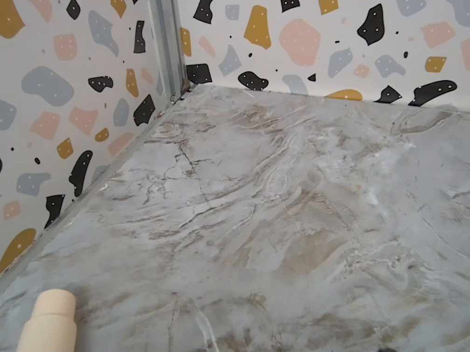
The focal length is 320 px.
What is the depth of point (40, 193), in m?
0.345
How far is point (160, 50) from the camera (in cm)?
49.7
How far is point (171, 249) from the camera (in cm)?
26.1
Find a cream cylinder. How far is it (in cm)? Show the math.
Pixel: (52, 332)
Edges: (20, 335), (73, 350)
Apparent size = √((73 - 20)² + (350 - 335)²) = 55 px
Real size ≈ 3.2 cm
Depth = focal length × real size / apparent size = 320 × 3.2 / 55 = 18.6 cm
